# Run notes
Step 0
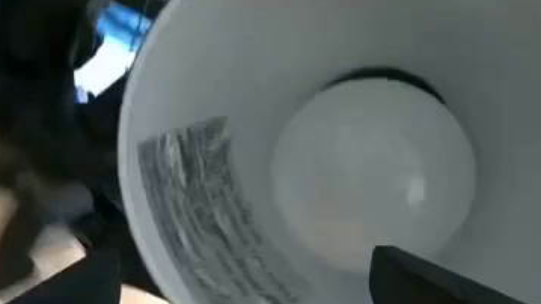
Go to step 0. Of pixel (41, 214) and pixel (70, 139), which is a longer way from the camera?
pixel (70, 139)
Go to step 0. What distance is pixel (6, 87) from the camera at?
approximately 10 inches
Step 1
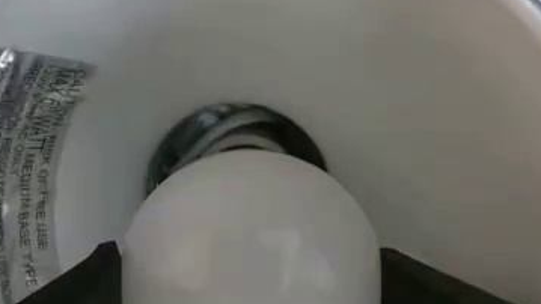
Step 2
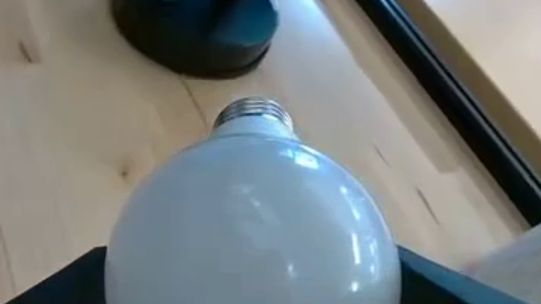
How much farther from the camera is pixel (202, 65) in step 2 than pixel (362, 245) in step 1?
10 inches
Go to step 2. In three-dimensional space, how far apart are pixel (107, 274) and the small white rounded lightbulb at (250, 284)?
approximately 1 inch
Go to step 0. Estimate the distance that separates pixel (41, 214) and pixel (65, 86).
approximately 4 inches
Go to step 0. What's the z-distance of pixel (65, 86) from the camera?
approximately 10 inches
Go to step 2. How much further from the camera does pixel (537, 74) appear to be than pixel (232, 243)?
approximately 21 inches
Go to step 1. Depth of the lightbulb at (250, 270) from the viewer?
approximately 4 inches
